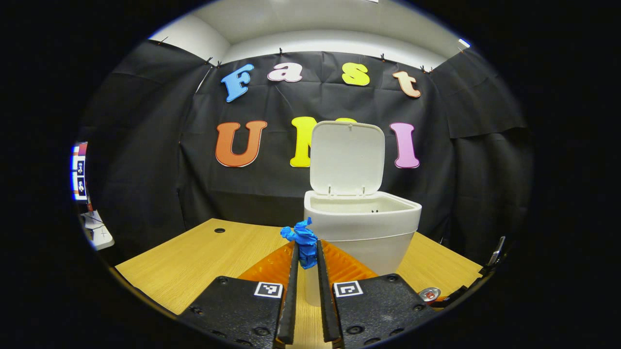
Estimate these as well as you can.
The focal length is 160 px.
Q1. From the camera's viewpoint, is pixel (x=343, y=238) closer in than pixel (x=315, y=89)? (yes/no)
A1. yes

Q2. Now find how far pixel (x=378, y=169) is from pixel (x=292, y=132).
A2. roughly 0.526 m

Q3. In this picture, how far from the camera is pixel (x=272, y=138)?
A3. roughly 0.744 m

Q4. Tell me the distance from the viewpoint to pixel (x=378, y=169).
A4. roughly 0.346 m

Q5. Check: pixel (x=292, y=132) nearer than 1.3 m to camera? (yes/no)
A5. yes

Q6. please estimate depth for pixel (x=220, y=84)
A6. roughly 0.739 m

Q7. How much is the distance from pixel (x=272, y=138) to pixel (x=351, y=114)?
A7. roughly 0.446 m

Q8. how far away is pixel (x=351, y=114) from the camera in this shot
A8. roughly 0.746 m

